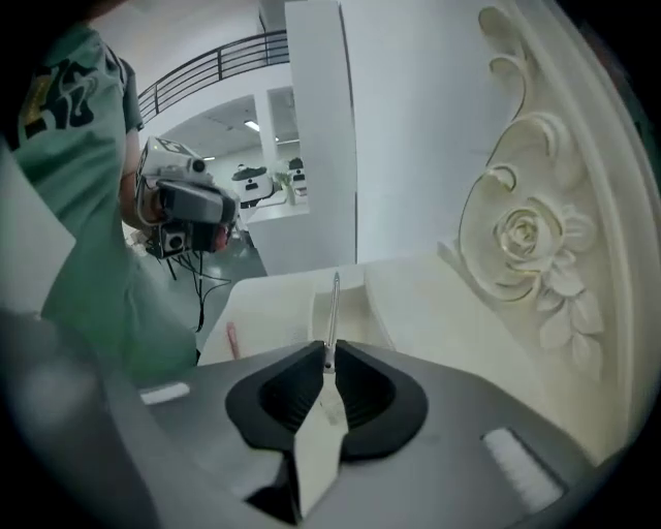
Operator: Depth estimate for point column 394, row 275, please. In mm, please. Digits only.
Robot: 216
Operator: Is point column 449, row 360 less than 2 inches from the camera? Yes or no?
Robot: No.
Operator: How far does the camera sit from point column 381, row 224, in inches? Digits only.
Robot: 20.9
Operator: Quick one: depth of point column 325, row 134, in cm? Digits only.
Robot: 63.6
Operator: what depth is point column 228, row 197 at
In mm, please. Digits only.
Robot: 124
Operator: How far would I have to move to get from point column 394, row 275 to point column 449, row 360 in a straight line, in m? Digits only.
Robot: 0.129
